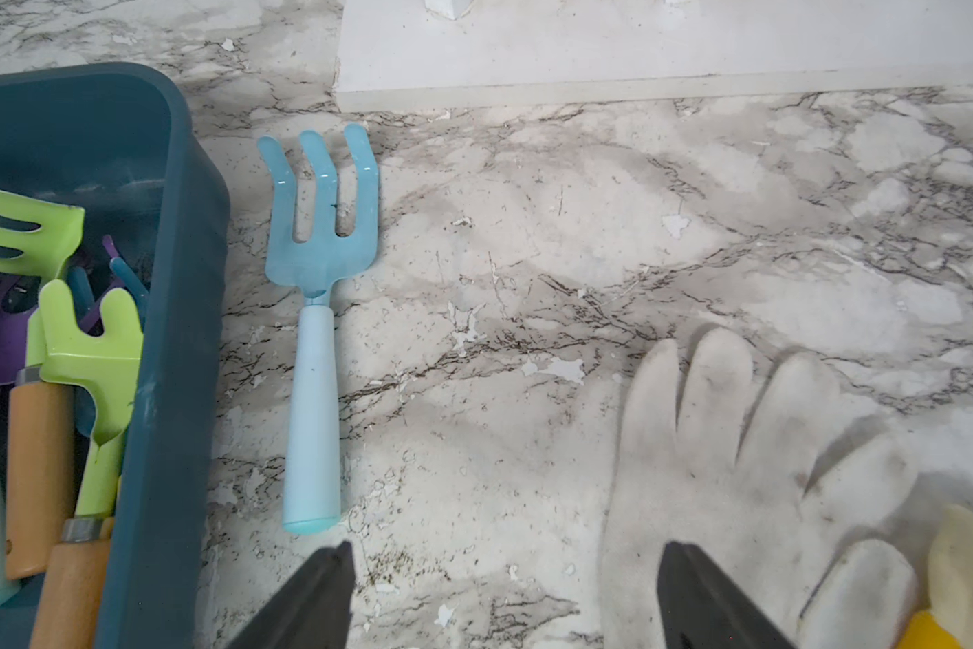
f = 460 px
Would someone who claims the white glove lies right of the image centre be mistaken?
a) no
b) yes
a)
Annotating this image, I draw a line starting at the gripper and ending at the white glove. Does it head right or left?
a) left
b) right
b)
